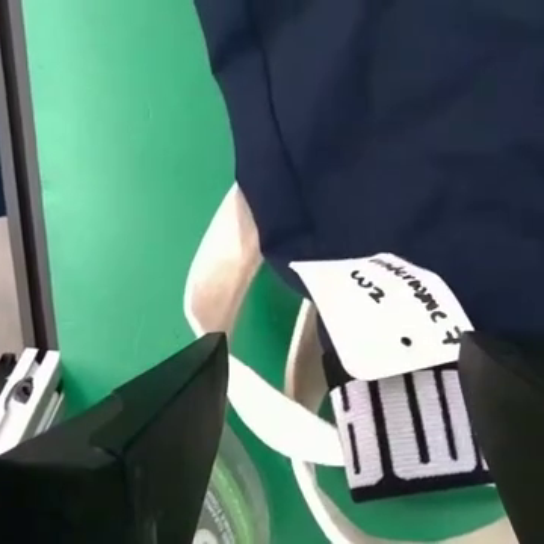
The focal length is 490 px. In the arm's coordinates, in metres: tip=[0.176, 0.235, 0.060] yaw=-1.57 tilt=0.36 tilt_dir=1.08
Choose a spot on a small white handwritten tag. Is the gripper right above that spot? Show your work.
Small white handwritten tag: at (389, 309)
Going straight down, the gripper lands at: (353, 350)
Error right in the picture ≈ 0.006 m
Error up in the picture ≈ 0.008 m
Picture right, in the arm's axes = (cos(yaw), sin(yaw)) = (cos(-1.57), sin(-1.57)) = (0.001, -1.000)
Picture up, in the arm's axes = (-sin(yaw), cos(yaw)) = (1.000, 0.001)
Move = error right × picture right + error up × picture up = 0.006 × (0.001, -1.000) + 0.008 × (1.000, 0.001) = (0.008, -0.006) m
Goal = tip + move = (0.176, 0.235) + (0.008, -0.006) = (0.184, 0.229) m
Distance to move = √(0.008² + (-0.006)²) = 0.010 m
Lined up (within 0.02 m)? 0.010 < 0.02, so yes
